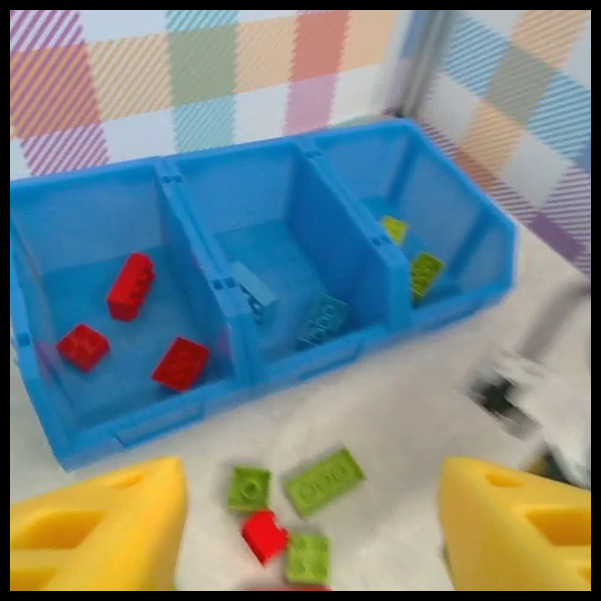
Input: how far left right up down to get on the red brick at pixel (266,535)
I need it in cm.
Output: Roughly 3.1 cm to the left and 23.3 cm down.
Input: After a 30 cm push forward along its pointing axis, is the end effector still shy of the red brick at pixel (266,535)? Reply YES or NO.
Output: NO
